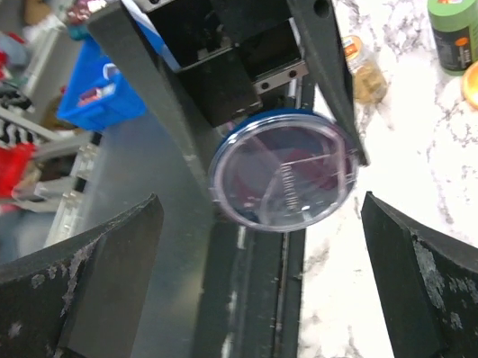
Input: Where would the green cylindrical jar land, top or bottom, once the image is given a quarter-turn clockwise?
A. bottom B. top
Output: A
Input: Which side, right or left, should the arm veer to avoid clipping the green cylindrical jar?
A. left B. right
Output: A
